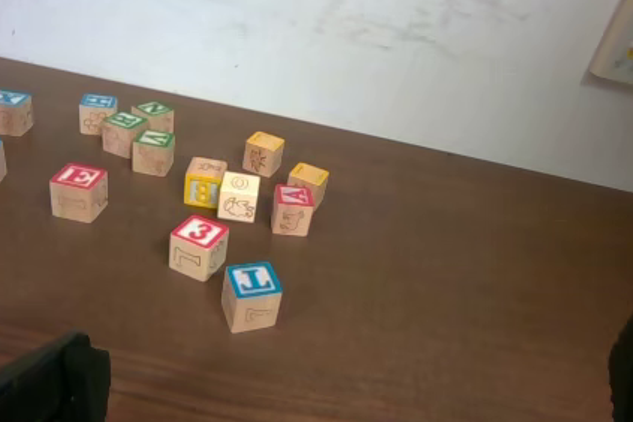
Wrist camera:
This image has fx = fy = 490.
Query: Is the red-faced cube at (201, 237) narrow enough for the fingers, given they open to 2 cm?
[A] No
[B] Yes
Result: A
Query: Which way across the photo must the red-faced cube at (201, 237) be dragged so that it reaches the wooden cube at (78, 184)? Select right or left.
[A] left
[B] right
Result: A
